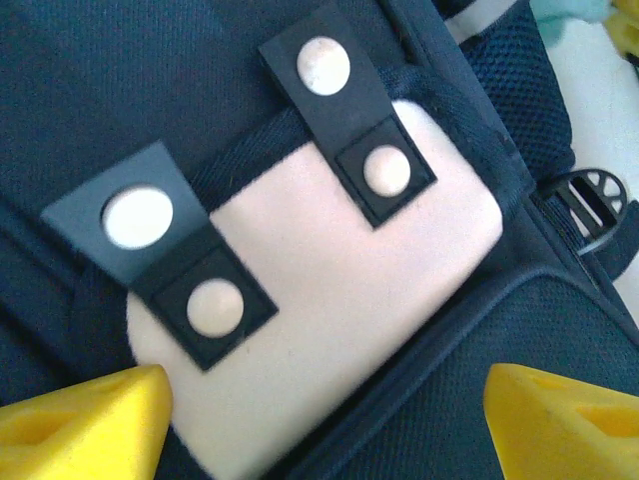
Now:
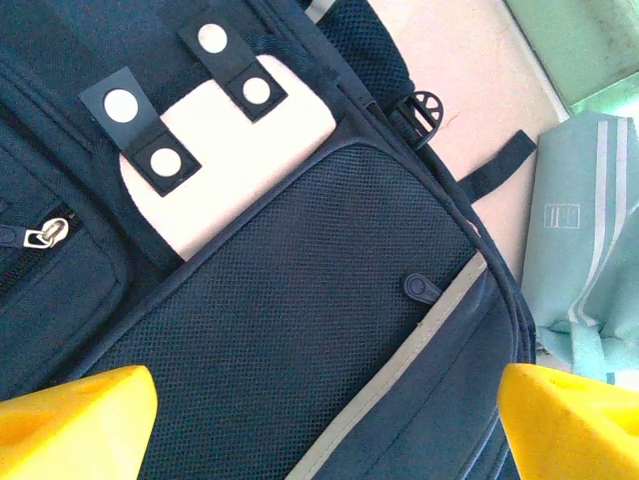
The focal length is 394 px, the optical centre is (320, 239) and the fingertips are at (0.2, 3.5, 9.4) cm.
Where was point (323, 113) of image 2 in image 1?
[490, 216]
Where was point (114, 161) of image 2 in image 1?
[116, 307]
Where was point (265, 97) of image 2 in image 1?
[400, 184]
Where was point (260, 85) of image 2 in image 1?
[395, 161]
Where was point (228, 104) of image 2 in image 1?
[335, 193]
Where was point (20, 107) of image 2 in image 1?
out of view
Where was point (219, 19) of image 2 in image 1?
[339, 31]
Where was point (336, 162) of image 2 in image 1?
[514, 312]
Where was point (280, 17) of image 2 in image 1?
[419, 36]
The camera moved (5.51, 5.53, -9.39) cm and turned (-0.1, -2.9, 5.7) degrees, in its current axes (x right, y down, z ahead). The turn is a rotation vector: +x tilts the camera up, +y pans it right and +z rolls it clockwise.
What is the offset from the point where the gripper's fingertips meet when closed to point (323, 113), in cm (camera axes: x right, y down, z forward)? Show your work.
Match in image 1: (490, 216)
Lens distortion: small
Corrected for the turn = (490, 216) rotated by (0.1, 2.9, -5.7) degrees = (511, 197)
Parallax in x = 511 − 323 = 188 px
Pixels from centre = 511 − 320 = 191 px
Depth = (focal length × move right − pixels from centre × move ahead) / parallax = (394 × 5.51 − 191 × (-9.39)) / 188 = (2170.94 − (-1793.49)) / 188 = 3964.43 / 188 = 21.1 cm
Right of the camera = (x − centre x) × depth / focal length = (323 − 320) × 21.1 / 394 = 0.2 cm
Down from the camera = (y − centre y) × depth / focal length = (113 − 239) × 21.1 / 394 = -6.7 cm
Offset = (right, down, depth) − fingertips = (0.2, -6.7, 21.1) − (0.2, 3.5, 9.4) = (0.0, -10.2, 11.7) cm
Between the fingers? no
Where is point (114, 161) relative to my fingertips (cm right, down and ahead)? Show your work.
Match in image 1: (116, 307)
Lens distortion: small
Corrected for the turn = (116, 307) rotated by (0.1, 2.9, -5.7) degrees = (148, 323)
Parallax in y = 323 − 161 = 162 px
Pixels from centre = 323 − 239 = 84 px
Depth = (focal length × move down − pixels from centre × move ahead) / parallax = (394 × 5.53 − 84 × (-9.39)) / 162 = (2178.82 − (-788.76)) / 162 = 2967.58 / 162 = 18.3 cm
Right of the camera = (x − centre x) × depth / focal length = (114 − 320) × 18.3 / 394 = -9.6 cm
Down from the camera = (y − centre y) × depth / focal length = (161 − 239) × 18.3 / 394 = -3.6 cm
Offset = (right, down, depth) − fingertips = (-9.6, -3.6, 18.3) − (0.2, 3.5, 9.4) = (-9.8, -7.1, 8.9) cm
Between the fingers? no
